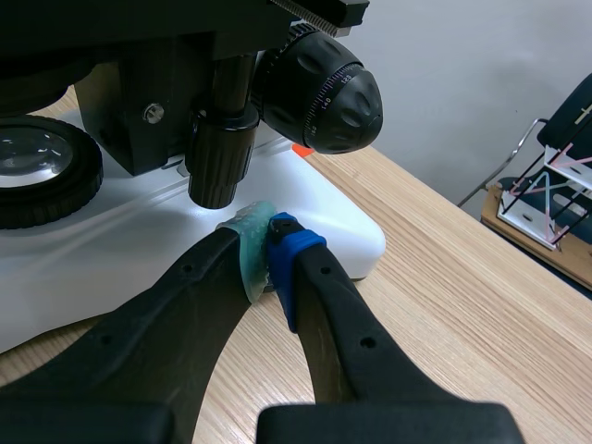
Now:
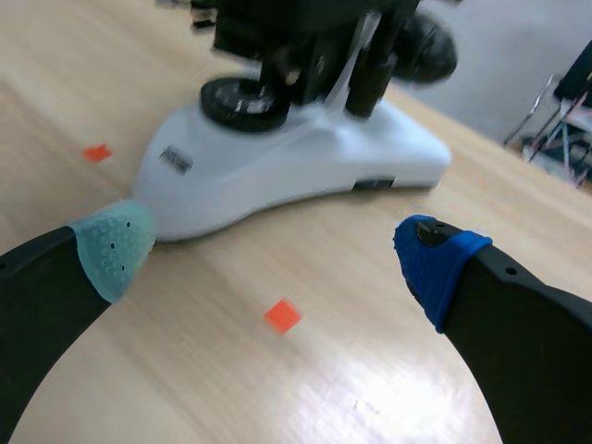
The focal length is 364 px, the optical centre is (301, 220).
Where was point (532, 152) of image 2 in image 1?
[511, 198]
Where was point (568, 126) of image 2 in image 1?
[551, 175]
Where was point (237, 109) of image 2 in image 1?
out of view
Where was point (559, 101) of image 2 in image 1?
[542, 146]
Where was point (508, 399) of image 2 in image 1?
on the gripper
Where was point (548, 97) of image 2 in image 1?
[532, 140]
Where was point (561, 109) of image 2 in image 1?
[544, 155]
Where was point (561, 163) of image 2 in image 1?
[542, 212]
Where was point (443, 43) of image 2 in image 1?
[359, 91]
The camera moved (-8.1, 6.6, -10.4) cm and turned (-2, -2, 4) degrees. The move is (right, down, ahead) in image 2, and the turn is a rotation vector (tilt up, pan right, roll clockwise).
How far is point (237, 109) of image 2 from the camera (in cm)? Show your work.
In image 1: out of view, so can't triangulate
Estimated depth ≈ 24.8 cm
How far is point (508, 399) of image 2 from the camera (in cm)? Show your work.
In image 1: it moves with the camera, so can't triangulate
Estimated depth ≈ 7.8 cm
